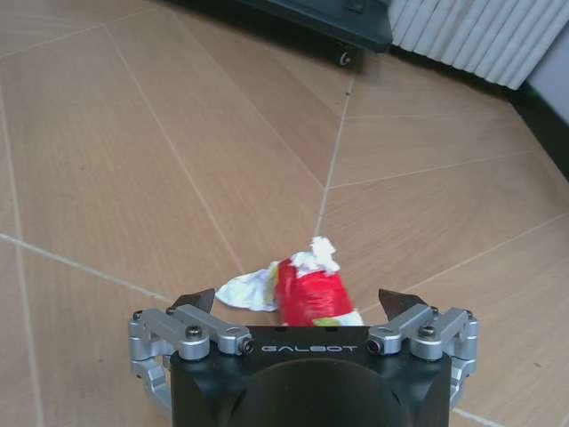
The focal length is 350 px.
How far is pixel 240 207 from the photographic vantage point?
0.340 metres

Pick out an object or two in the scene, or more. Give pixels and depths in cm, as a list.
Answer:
- crumpled red-and-white wrapper [307,288]: 23.7 cm

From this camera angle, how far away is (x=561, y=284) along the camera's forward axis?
0.404 metres

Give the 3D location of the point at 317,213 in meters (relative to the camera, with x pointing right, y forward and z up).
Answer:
(0.040, 0.369, 0.003)

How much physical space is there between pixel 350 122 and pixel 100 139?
36.0 cm

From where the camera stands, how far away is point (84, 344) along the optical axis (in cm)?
21.3

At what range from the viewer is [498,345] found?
31.0 centimetres

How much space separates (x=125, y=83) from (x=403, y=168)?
0.389 m

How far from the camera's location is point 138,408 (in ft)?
0.649

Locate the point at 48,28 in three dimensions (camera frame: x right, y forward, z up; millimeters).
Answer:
(-322, 482, 262)

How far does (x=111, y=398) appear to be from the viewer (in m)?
0.198

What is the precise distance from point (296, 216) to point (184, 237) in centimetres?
11.6

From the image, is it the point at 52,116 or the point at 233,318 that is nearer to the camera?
the point at 233,318

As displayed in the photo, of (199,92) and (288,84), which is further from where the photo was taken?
(288,84)

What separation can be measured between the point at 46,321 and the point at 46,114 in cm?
23.8

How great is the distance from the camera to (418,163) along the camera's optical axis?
1.695 ft

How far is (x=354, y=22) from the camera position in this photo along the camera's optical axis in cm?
64.4

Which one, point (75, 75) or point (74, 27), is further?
point (74, 27)
